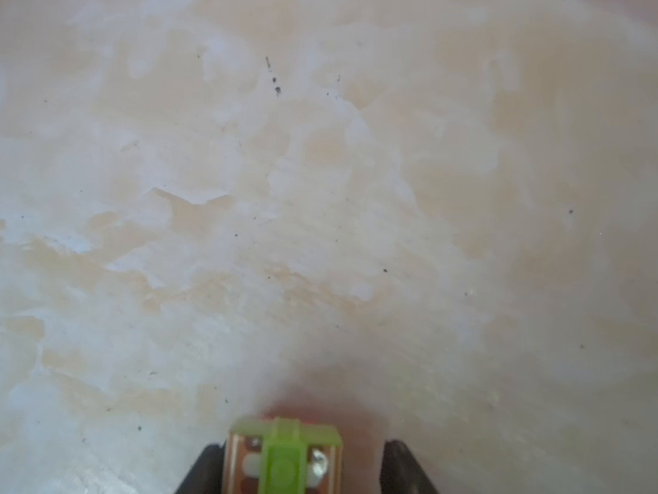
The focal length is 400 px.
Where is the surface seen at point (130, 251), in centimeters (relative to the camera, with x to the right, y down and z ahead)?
(-6.5, 0.1, 12.6)

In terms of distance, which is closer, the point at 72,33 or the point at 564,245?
the point at 564,245

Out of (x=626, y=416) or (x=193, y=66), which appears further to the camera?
(x=193, y=66)

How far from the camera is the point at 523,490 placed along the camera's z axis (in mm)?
110

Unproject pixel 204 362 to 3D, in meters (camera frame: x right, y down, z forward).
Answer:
(-0.038, 0.032, 0.119)

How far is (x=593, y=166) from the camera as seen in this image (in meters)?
0.125

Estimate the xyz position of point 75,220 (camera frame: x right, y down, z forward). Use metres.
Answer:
(-0.086, -0.009, 0.129)

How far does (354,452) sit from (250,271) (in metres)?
0.057

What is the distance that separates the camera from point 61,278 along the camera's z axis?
12.5cm

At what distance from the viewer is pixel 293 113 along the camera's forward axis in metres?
0.132

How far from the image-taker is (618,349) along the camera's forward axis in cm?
11.5

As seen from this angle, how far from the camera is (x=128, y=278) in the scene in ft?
0.408

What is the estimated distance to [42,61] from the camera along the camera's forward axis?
5.52 inches

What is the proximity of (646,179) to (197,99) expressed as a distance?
143 millimetres

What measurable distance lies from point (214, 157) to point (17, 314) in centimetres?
8.0

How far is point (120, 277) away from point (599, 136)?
156 millimetres

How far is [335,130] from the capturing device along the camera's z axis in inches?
5.14

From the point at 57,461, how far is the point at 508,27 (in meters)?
0.191

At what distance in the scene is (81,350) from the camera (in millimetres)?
121

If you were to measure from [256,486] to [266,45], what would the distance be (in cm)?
12.6
